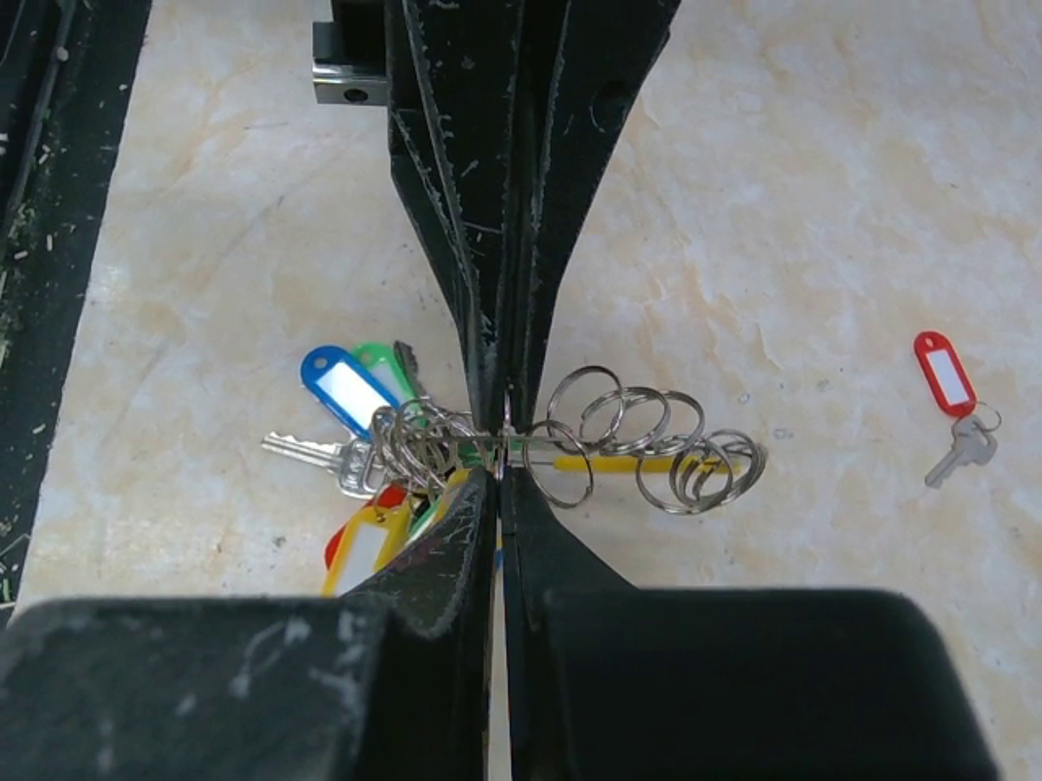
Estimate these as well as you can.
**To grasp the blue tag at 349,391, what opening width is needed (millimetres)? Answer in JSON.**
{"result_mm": 21}

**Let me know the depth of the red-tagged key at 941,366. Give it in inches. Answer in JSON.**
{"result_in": 13.2}

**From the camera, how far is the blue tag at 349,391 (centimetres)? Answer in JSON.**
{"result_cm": 25.8}

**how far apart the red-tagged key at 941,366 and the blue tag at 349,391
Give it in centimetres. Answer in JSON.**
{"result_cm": 30.3}

